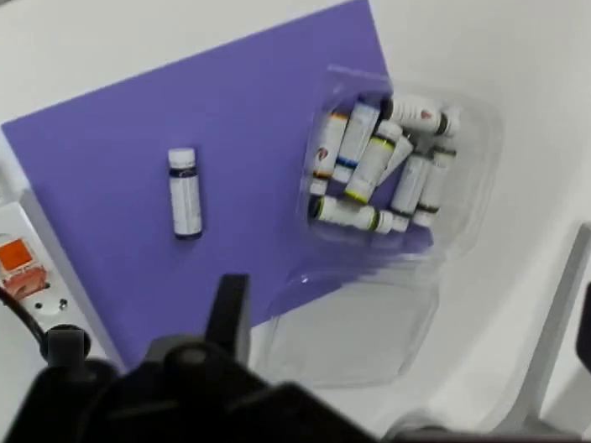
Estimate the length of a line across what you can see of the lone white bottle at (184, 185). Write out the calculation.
Physical size ≈ 7.8 cm
Edges: (181, 147), (189, 238)
Size in the image = √((189 − 181)² + (238 − 147)²) = 91 px
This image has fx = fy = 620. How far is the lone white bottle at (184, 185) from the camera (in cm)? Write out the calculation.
Distance = focal length × physical size ÷ size in the image = 620 × 7.8 ÷ 91 = 53.1 cm
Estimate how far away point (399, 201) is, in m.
0.59
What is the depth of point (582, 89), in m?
0.64
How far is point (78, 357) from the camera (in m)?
0.48
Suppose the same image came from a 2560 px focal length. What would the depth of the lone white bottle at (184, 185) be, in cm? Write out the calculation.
Distance = focal length × physical size ÷ size in the image = 2560 × 7.8 ÷ 91 = 219.4 cm
